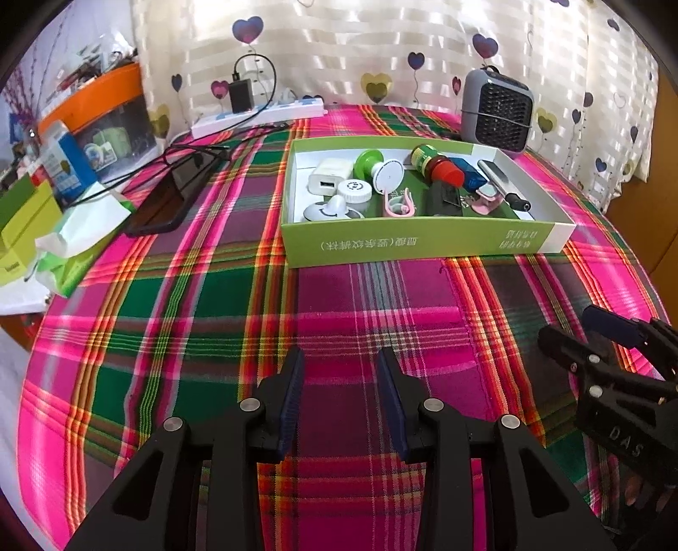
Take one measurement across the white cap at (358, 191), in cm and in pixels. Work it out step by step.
Real span ≈ 2.6 cm
Endpoints: (336, 191), (371, 191)
Span in the image = 371 - 336 = 35 px
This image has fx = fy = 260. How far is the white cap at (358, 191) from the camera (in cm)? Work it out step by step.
Depth = focal length * real span / span in the image = 260 * 2.6 / 35 = 19.3 cm
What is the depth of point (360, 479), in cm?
9.1
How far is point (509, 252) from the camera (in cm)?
16.9
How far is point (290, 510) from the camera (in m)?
0.081
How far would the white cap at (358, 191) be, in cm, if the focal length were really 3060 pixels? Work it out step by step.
Depth = focal length * real span / span in the image = 3060 * 2.6 / 35 = 227.3 cm
